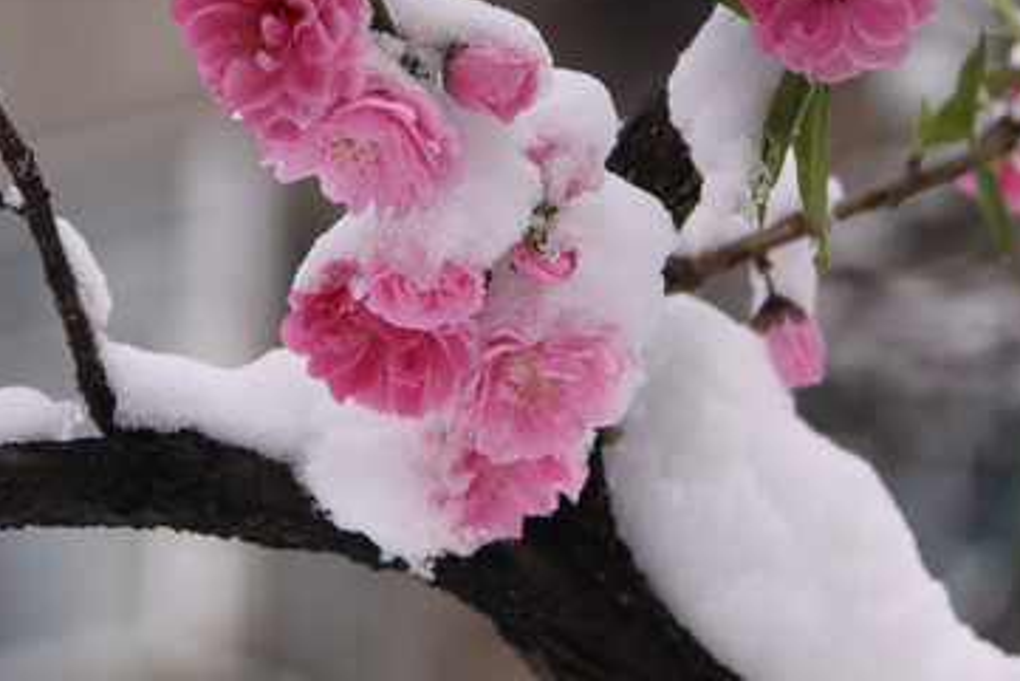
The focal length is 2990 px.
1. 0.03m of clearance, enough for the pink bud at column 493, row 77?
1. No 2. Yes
2
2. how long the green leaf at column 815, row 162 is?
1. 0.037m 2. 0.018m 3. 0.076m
1
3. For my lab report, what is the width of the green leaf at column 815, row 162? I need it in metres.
0.006m
